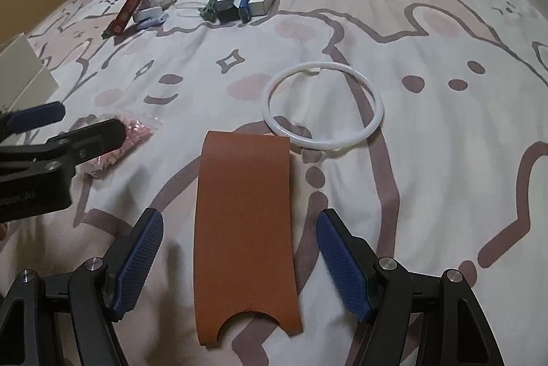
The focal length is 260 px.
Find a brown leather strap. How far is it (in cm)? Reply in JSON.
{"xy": [244, 254], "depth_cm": 10.2}
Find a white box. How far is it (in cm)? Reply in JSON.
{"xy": [262, 0], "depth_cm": 26.5}
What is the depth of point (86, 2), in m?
0.678
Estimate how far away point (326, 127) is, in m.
0.150
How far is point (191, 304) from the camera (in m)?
0.104
